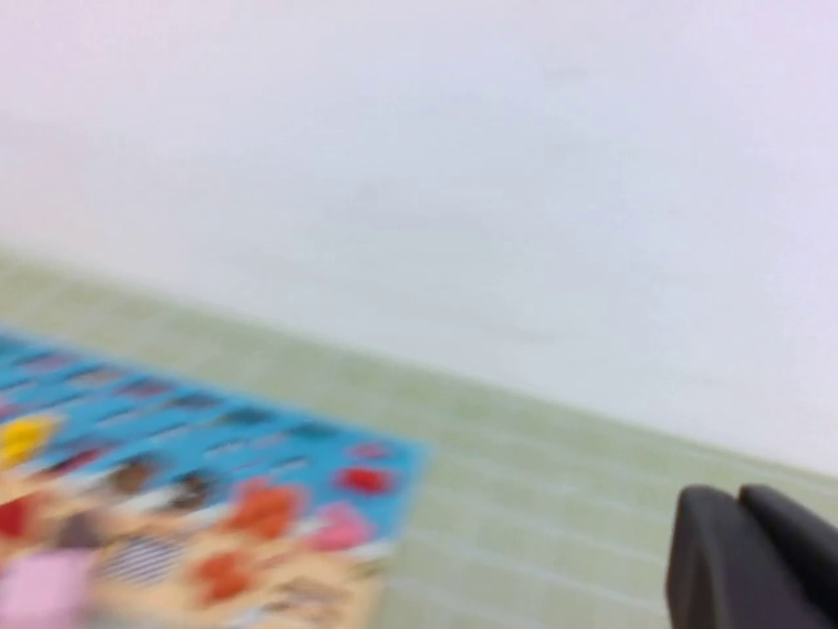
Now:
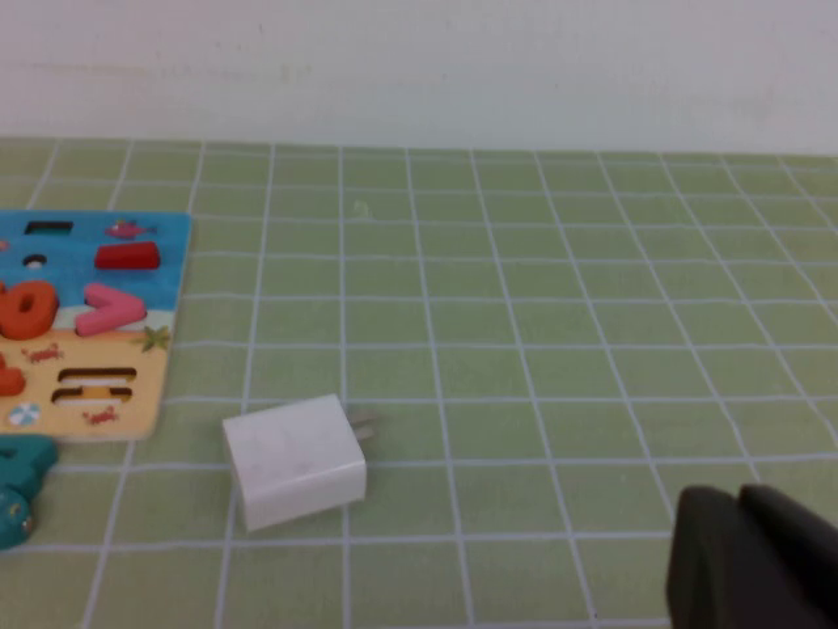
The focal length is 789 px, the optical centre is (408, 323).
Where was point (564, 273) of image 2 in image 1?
hidden
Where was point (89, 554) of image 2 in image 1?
out of view
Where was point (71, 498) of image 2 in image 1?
out of view
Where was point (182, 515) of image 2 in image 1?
out of view
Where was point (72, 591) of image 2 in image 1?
out of view
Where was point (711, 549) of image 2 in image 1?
on the gripper
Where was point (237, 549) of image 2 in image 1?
out of view
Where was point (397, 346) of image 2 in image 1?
out of view
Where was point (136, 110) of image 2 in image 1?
[405, 339]
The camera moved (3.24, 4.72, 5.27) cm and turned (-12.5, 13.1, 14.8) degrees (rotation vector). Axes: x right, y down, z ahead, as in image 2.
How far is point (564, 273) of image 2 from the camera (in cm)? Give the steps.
Same point in image 1: hidden, so can't triangulate
Depth ~ 51.4 cm
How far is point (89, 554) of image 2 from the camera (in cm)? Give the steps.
Same point in image 1: out of view, so can't triangulate
Depth ~ 33.2 cm
